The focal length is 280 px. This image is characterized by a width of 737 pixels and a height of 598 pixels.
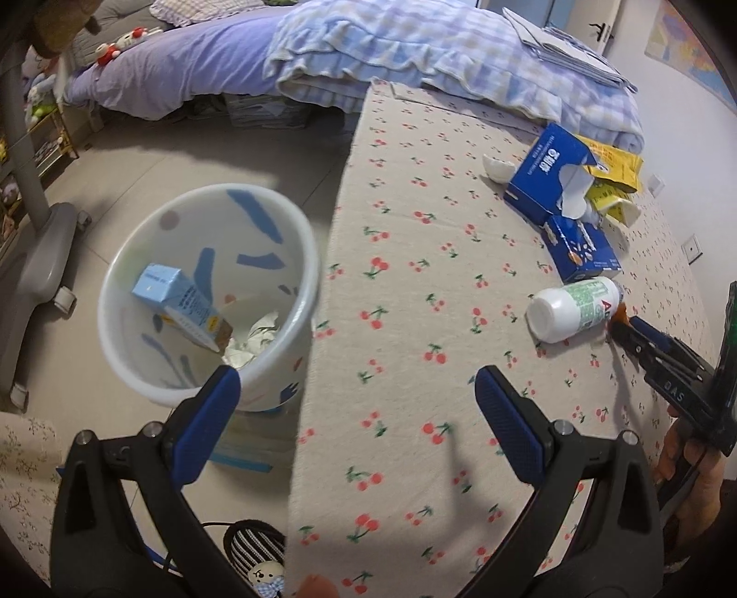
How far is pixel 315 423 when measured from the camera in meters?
0.134

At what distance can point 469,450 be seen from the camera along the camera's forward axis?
0.132 m

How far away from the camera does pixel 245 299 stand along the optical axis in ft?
1.170

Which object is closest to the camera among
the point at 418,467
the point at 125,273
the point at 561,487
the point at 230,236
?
the point at 561,487

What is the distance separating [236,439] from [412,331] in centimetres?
25.7

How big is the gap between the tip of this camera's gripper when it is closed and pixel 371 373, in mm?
24

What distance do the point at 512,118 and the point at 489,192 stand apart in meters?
0.238

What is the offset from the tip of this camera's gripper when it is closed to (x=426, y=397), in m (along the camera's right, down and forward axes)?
(0.039, 0.025, 0.016)

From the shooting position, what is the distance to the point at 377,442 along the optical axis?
0.132 metres

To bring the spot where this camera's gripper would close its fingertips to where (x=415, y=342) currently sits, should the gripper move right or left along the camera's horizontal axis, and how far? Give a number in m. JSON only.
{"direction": "right", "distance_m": 0.035}

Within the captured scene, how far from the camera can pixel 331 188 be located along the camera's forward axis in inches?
26.51

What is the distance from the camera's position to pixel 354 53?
33.5 cm

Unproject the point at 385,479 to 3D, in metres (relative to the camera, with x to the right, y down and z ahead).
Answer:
(0.015, 0.097, 0.121)

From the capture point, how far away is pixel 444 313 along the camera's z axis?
0.175 meters

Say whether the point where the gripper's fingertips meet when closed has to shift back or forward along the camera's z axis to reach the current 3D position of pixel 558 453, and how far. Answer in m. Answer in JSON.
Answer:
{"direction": "back", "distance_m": 0.077}

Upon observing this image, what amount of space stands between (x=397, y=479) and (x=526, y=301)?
0.507ft

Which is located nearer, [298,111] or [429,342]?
[429,342]

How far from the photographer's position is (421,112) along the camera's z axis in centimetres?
32.1

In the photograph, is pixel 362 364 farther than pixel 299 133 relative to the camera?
No

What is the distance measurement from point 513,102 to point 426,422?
0.433m

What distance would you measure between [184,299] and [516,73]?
0.513 metres

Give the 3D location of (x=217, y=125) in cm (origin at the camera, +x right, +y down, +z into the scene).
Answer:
(-50.4, -59.4, 80.7)

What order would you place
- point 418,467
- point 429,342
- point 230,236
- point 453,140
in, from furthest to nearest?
point 453,140
point 230,236
point 429,342
point 418,467

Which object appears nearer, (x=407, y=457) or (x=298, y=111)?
(x=407, y=457)

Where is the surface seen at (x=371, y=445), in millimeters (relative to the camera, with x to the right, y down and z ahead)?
(7, 81, 130)

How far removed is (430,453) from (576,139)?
0.979ft

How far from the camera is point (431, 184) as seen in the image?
23.9cm
